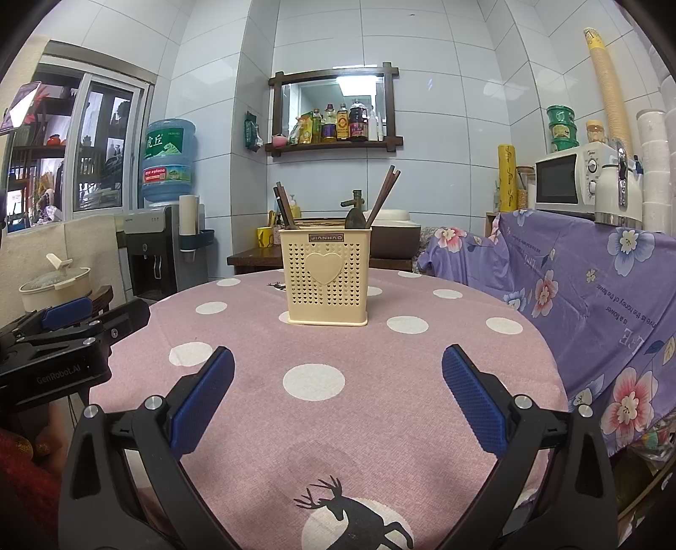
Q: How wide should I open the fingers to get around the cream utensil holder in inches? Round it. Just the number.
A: 5
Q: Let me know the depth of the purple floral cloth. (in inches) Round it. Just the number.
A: 30
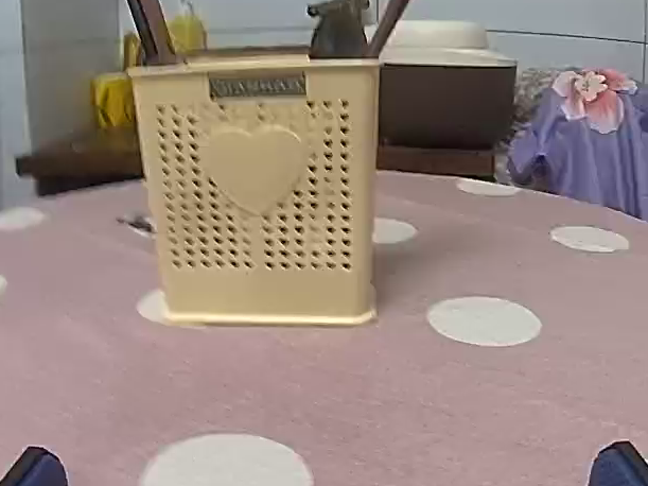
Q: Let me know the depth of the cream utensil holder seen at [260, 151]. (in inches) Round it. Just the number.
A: 14
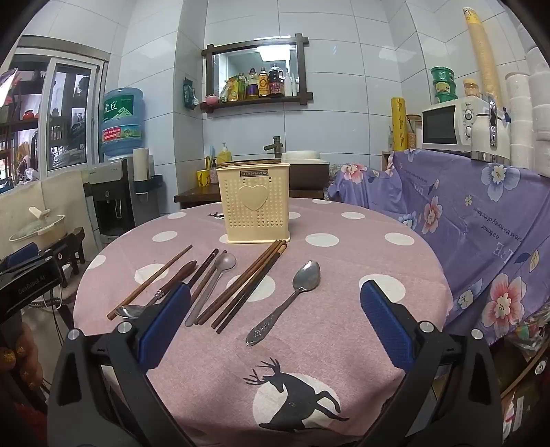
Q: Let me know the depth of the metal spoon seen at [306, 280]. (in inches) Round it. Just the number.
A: 11
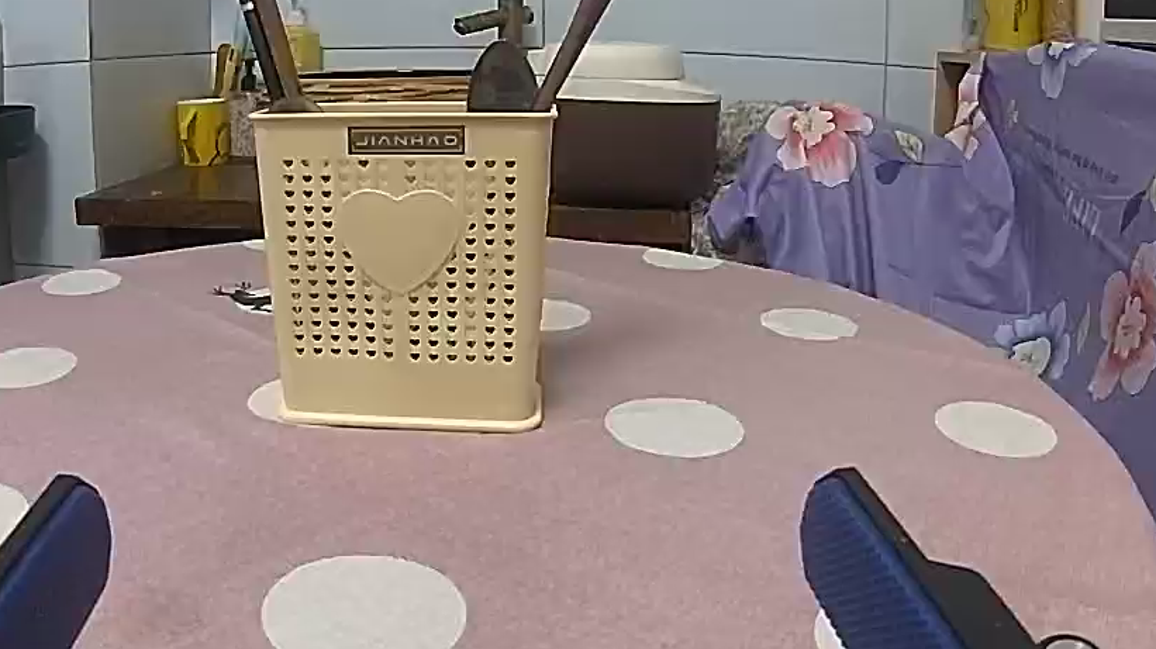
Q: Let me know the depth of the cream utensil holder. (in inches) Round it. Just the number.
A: 15
